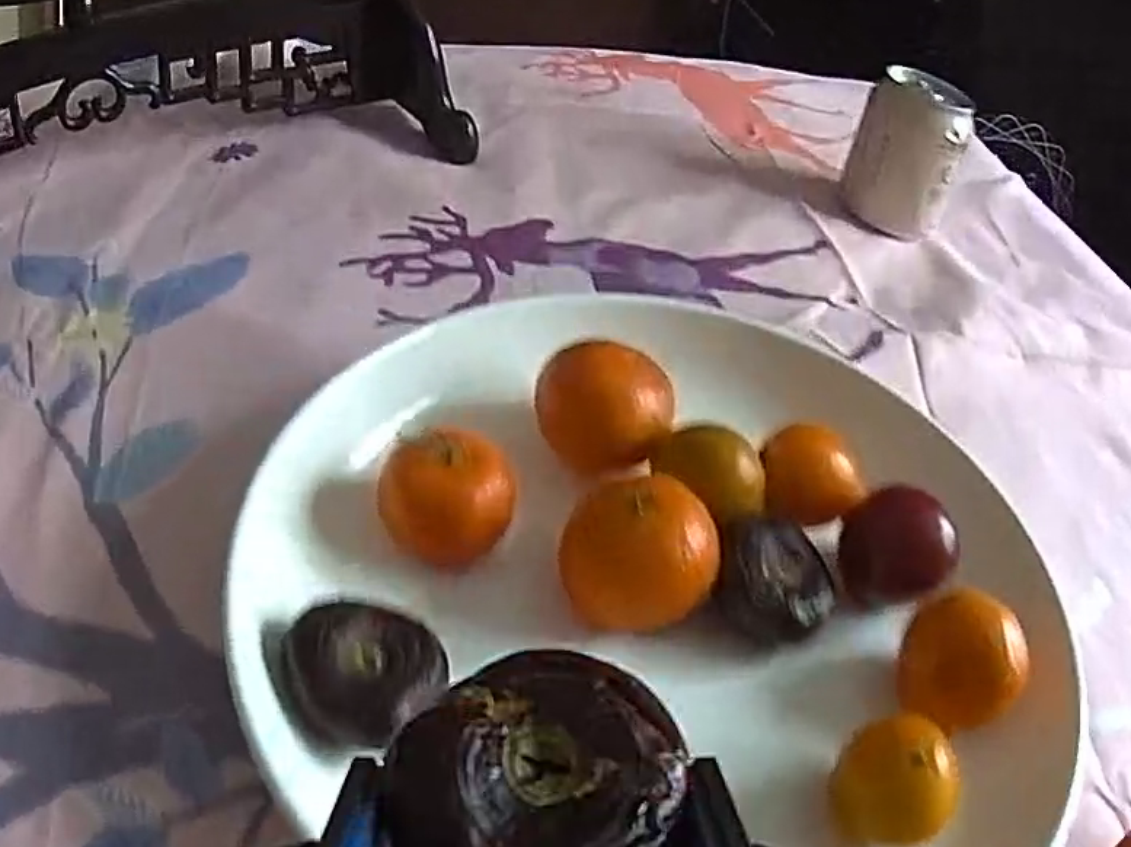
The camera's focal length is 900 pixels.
Does a 70 mm opening suffice to grasp the big orange near (606, 405) across its width? Yes or no? Yes.
If I'm looking through this camera, how far away is the white plate near (776, 721)? Answer in a sentence. The white plate near (776, 721) has a depth from the camera of 250 mm.
